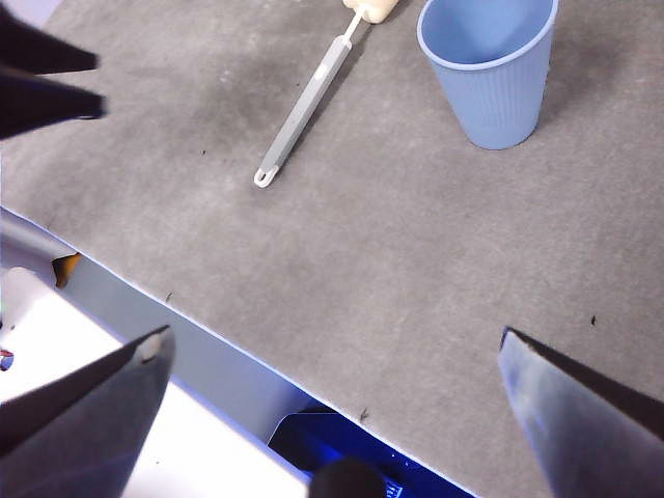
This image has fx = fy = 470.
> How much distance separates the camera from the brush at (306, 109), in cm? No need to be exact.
45 cm.
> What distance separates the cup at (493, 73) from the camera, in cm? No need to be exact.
27 cm.
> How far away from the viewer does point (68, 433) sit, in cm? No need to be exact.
9 cm.
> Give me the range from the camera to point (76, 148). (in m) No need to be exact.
0.58 m.
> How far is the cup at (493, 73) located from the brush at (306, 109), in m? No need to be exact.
0.21 m.
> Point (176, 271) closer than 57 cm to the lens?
Yep.
